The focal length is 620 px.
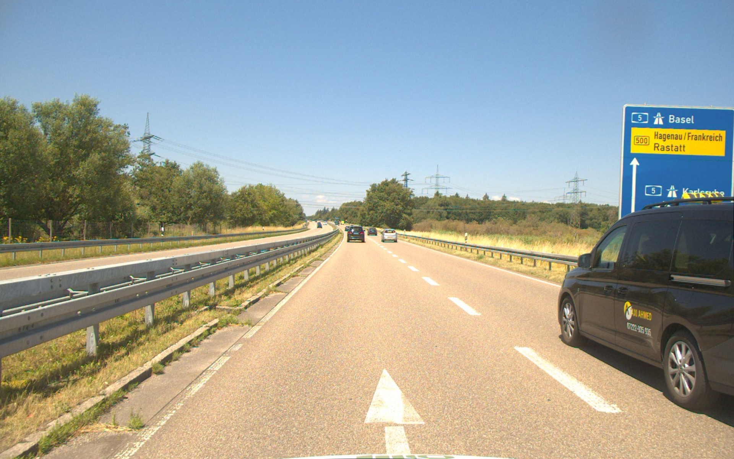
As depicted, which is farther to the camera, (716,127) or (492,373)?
(716,127)

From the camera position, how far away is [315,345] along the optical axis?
8.02 m

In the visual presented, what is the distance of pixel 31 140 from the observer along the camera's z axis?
130 ft

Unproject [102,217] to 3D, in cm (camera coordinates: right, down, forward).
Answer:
(-2674, -79, 6096)

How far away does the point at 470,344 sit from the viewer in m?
8.14

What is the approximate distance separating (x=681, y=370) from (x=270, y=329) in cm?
563

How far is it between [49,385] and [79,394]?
58 centimetres

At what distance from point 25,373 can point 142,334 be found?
224cm

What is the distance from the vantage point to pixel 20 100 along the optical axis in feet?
136

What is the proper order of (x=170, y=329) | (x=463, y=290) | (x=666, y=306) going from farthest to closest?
(x=463, y=290) → (x=170, y=329) → (x=666, y=306)

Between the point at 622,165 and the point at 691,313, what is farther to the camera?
the point at 622,165

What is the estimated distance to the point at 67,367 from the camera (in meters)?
6.22

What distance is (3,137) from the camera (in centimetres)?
4108

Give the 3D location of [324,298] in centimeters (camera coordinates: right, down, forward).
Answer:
(-104, 149, 1331)

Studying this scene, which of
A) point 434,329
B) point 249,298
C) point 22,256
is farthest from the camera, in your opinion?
point 22,256

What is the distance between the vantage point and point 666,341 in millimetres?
5939

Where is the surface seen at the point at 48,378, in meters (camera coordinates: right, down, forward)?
(-3.03, 1.36, 5.76)

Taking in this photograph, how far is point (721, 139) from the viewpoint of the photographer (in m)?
18.4

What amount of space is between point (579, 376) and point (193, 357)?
169 inches

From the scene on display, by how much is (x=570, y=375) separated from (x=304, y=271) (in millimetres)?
15468

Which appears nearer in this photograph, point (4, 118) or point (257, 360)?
point (257, 360)

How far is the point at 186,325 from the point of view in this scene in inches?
337

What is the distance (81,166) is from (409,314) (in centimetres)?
4380
